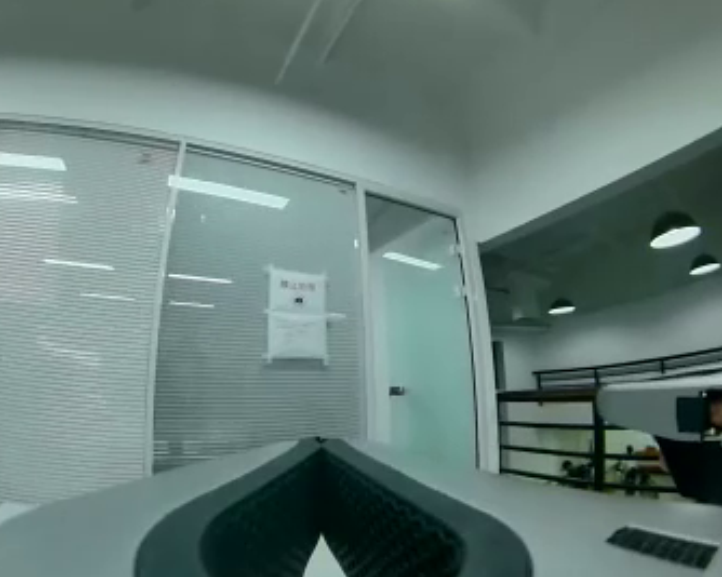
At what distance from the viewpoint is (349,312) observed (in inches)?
73.48

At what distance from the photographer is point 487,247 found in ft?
8.940

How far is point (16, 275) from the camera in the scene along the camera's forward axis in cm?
96.3

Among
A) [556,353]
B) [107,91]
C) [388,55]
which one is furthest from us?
[556,353]

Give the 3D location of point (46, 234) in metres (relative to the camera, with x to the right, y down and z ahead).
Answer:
(-1.413, -0.247, 1.069)

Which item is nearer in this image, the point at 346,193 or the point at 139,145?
the point at 139,145

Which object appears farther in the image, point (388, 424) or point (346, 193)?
point (388, 424)

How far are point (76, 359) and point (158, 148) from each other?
114.7cm

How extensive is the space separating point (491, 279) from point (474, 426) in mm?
3833

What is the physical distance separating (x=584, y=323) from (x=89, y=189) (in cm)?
823.2

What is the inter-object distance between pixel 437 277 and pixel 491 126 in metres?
1.436

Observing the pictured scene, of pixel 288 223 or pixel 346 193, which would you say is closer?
pixel 288 223

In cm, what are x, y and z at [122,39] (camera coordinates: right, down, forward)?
(-144.9, -158.9, 140.8)

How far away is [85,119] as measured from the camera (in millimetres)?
1234

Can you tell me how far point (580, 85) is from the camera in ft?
6.280

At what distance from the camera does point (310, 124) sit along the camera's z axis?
79.89 inches

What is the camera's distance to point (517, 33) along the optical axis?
7.269 feet

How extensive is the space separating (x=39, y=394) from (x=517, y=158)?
3.318m

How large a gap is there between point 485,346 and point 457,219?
3.379ft

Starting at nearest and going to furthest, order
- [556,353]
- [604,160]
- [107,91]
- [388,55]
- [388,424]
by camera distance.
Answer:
1. [107,91]
2. [604,160]
3. [388,55]
4. [388,424]
5. [556,353]

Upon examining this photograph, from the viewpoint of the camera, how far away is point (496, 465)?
7.135 ft

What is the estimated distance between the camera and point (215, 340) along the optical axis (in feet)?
4.665

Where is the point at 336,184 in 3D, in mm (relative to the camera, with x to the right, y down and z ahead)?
(-151, -668, 2030)
